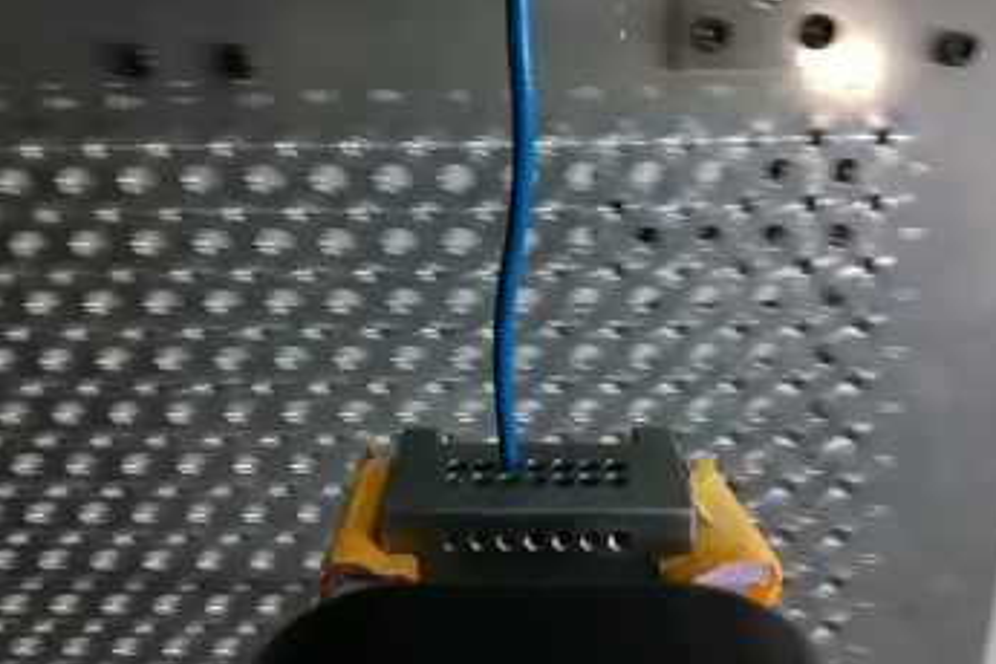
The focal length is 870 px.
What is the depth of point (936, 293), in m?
0.283
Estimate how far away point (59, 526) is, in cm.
32.3
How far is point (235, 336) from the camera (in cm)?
29.4
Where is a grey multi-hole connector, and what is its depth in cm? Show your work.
Position in the image: (573, 521)
Opposite edges: (382, 508), (690, 504)
Size in the image = √((690 - 382)² + (508 - 504)²) = 308 px
Physical size ≈ 4.1 cm
Depth = focal length × physical size / size in the image = 870 × 4.1 / 308 = 11.6 cm
